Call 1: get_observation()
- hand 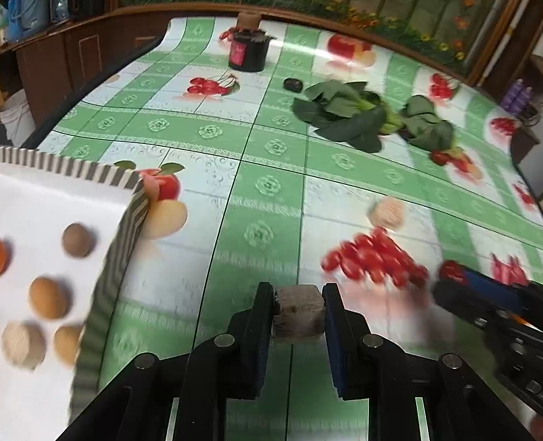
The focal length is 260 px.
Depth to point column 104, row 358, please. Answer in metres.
Approx. 0.119 m.

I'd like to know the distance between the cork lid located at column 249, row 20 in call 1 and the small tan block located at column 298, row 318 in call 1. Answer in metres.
Approx. 0.375 m.

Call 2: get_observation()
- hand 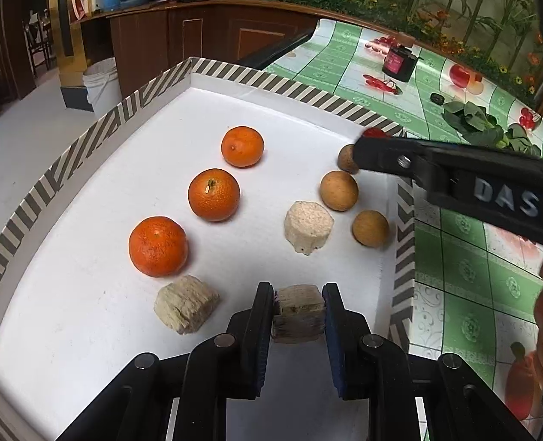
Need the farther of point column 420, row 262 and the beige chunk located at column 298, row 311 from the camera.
Point column 420, row 262.

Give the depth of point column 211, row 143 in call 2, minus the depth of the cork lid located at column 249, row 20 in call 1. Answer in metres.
-0.088 m.

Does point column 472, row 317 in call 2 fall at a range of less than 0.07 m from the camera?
Nope.

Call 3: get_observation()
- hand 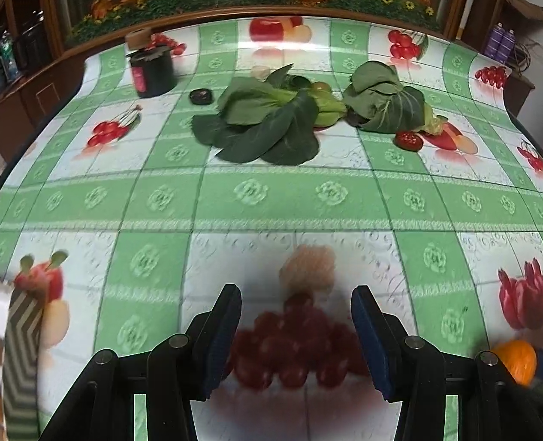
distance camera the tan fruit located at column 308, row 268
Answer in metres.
Approx. 0.151 m.

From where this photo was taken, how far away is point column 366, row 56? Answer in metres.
Approx. 0.326 m.

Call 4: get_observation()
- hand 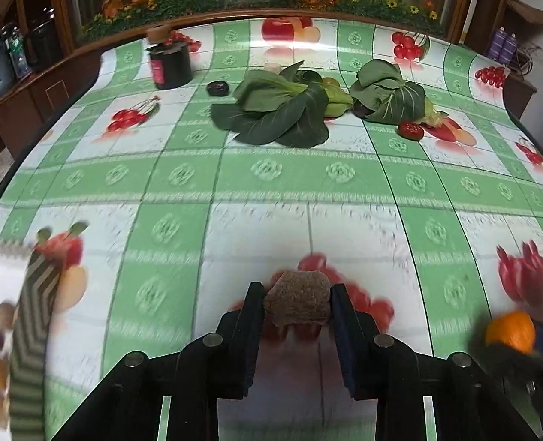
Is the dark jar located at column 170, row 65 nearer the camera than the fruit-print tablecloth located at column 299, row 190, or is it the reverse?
The fruit-print tablecloth.

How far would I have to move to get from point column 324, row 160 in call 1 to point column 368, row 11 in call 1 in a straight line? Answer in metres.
Approx. 1.111 m.

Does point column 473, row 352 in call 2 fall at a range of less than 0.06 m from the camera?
Nope.

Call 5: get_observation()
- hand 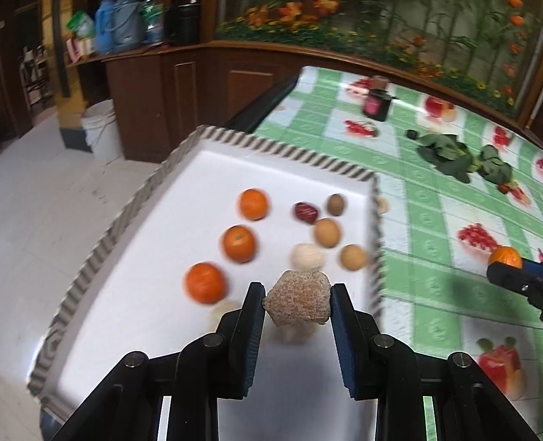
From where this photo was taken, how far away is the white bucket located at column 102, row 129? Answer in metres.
Approx. 1.419 m.

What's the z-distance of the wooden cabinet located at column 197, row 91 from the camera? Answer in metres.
Approx. 1.316 m.

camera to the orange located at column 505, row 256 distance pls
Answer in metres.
Approx. 0.152 m.

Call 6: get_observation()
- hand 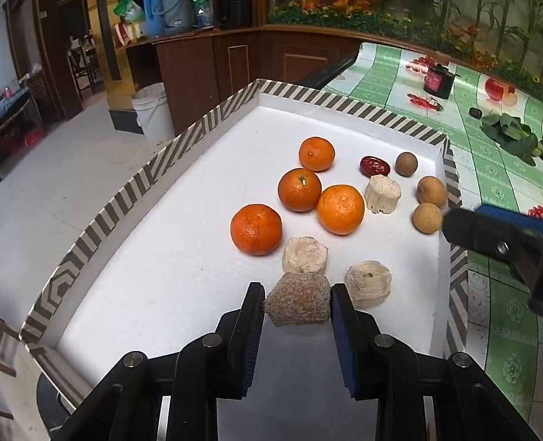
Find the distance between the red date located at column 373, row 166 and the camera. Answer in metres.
Approx. 0.214 m.

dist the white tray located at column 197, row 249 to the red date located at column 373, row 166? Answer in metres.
Approx. 0.160 m.

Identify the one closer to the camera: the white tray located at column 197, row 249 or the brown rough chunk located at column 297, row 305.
The brown rough chunk.

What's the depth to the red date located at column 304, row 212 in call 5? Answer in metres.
Approx. 0.261 m.

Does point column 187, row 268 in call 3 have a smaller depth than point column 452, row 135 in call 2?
Yep.

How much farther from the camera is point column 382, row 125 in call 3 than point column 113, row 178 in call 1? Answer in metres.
0.070 m.

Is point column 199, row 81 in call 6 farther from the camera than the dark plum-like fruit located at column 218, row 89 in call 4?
Yep.

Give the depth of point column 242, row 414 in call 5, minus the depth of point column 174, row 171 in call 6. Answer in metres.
-0.063 m.

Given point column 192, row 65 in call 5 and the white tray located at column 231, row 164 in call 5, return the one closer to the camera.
The white tray located at column 231, row 164 in call 5.

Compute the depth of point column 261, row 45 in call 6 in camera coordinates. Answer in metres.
Approx. 1.182 m.

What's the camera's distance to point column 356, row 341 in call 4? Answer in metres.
Approx. 0.075 m.

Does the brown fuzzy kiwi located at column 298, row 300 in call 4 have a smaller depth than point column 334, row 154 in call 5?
Yep.

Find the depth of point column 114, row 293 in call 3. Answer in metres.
Approx. 0.144 m.

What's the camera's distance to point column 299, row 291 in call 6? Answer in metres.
Approx. 0.109 m.

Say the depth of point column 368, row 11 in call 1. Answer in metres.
Approx. 0.840 m.

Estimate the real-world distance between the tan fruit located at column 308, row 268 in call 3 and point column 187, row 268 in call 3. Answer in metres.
Approx. 0.074 m.

